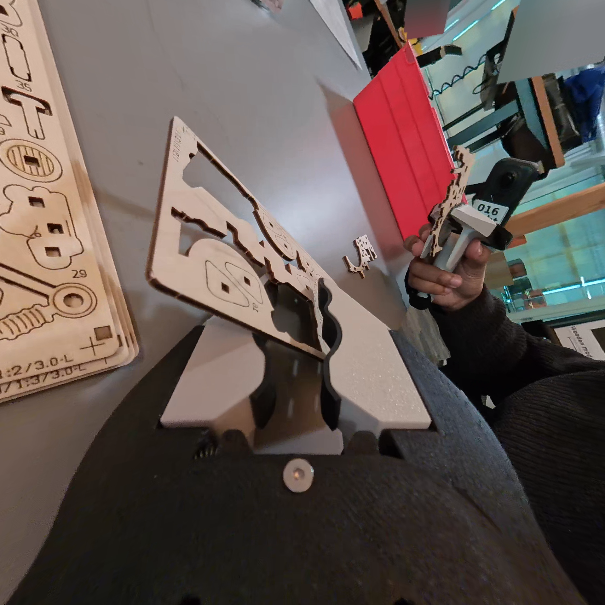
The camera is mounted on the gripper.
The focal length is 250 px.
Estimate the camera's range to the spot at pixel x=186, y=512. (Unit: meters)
0.045 m.
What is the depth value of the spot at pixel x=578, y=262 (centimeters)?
449.9 cm.
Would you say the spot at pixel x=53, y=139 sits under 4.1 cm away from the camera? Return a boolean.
False
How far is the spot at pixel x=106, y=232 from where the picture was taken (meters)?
0.102 m.
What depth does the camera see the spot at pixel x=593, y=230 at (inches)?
171.1 in.
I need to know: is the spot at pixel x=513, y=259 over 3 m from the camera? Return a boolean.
True
